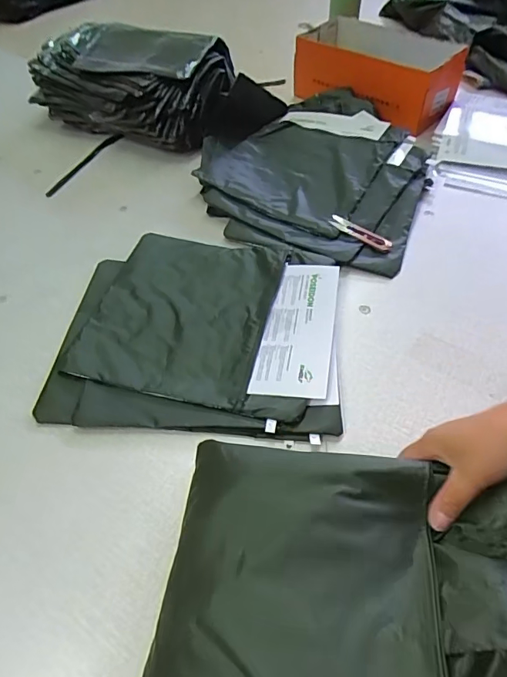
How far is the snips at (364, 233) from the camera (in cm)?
66.5
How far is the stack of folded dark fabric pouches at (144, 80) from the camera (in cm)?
82.4
